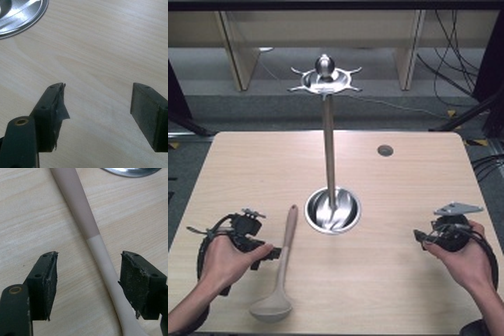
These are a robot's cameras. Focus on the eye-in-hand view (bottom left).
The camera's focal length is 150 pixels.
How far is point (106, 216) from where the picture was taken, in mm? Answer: 170 mm
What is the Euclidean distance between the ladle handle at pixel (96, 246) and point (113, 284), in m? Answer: 0.040 m
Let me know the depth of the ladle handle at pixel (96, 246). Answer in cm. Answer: 15.0 cm
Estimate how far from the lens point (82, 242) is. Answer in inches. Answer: 6.2 in
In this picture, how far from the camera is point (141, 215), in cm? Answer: 18.2 cm
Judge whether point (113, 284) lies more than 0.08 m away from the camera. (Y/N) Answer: Y
